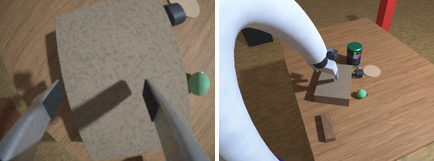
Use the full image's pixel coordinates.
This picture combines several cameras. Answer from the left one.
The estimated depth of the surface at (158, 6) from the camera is 10.5cm.
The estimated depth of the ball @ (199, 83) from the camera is 12.1cm.
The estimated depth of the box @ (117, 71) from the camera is 11.4cm.
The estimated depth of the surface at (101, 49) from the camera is 11.4cm.
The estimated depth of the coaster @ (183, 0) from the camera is 14.2cm.
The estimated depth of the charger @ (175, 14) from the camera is 11.7cm.
